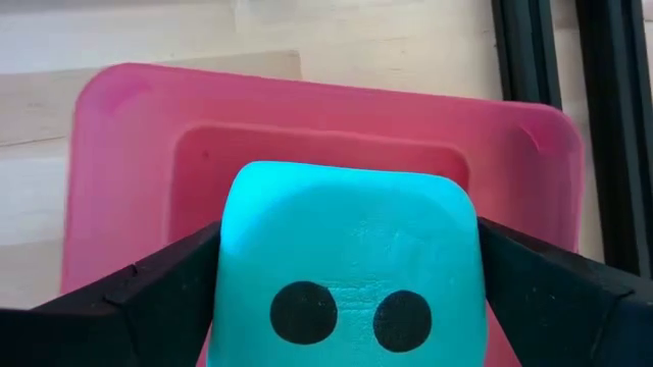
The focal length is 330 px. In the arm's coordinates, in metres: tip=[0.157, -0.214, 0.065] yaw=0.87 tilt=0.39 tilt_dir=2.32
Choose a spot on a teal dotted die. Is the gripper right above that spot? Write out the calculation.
Teal dotted die: at (348, 265)
Spot straight below the gripper: (358, 238)
Error right in the picture ≈ -0.006 m
Error up in the picture ≈ -0.002 m
Picture right, in the arm's axes = (cos(yaw), sin(yaw)) = (cos(0.87), sin(0.87)) = (0.645, 0.764)
Picture up, in the arm's axes = (-sin(yaw), cos(yaw)) = (-0.764, 0.645)
Move = error right · picture right + error up · picture up = -0.006 · (0.645, 0.764) + (-0.002) · (-0.764, 0.645) = (-0.002, -0.006) m
New position = tip + move = (0.157, -0.214) + (-0.002, -0.006) = (0.155, -0.220) m
Distance to move = √((-0.002)² + (-0.006)²) = 0.006 m
Lined up (within 0.02 m)? 0.006 < 0.02, so yes
